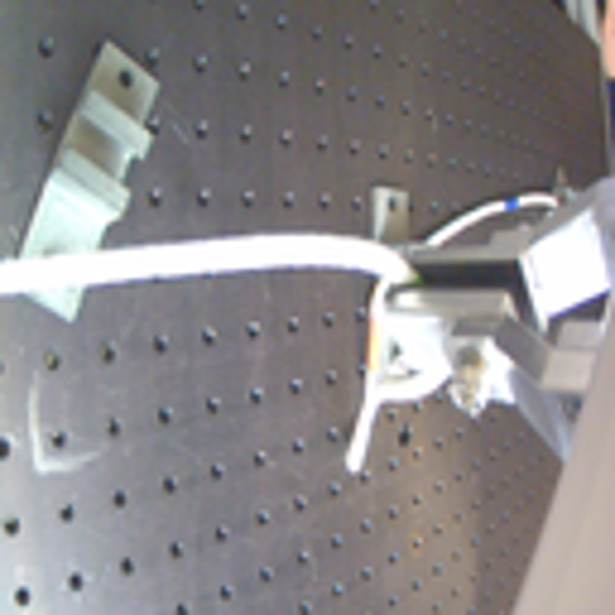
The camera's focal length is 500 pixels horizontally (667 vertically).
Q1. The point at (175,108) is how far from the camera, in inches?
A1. 9 inches

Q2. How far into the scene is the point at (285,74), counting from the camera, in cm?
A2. 26 centimetres

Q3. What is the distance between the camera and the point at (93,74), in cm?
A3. 20 centimetres

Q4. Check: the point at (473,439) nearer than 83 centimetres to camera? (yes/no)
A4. yes

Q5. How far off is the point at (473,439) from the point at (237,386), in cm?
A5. 21 centimetres

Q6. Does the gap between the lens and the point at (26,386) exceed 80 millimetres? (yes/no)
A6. yes

